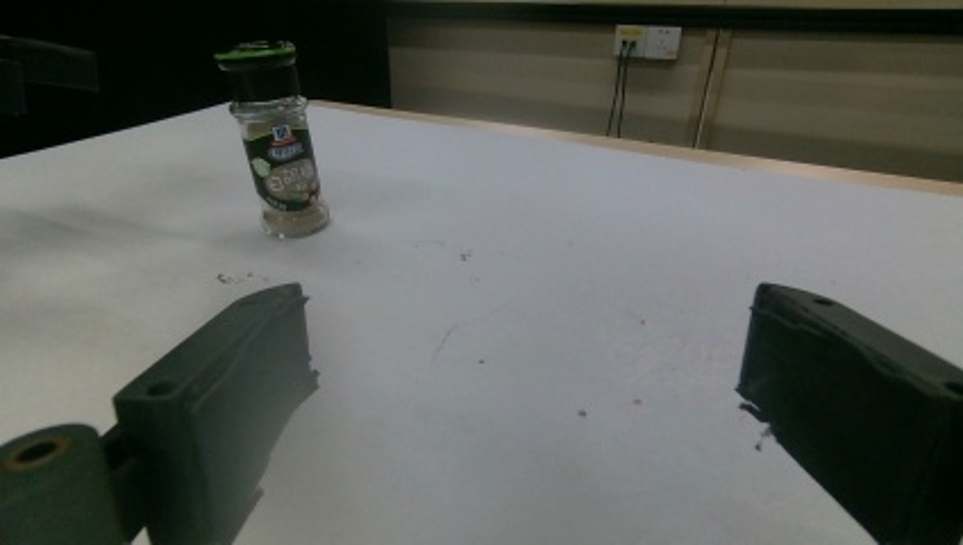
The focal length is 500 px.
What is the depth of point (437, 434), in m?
0.174
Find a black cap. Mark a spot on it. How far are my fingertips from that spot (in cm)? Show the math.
Where the fingertips would meet: pixel (519, 300), depth ≈ 11.2 cm
Black cap: pixel (260, 66), depth ≈ 25.7 cm
Ahead = object depth - fingertip depth = 25.7 - 11.2 = 14.5 cm
Right of the fingertips ≈ -12.4 cm
Down from the fingertips ≈ -11.4 cm
Straight-line distance = √(ahead² + right² + down²) = √(14.5² + (-12.4)² + (-11.4)²) = 22.2 cm
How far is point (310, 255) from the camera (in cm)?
28.5
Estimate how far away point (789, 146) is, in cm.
135.1
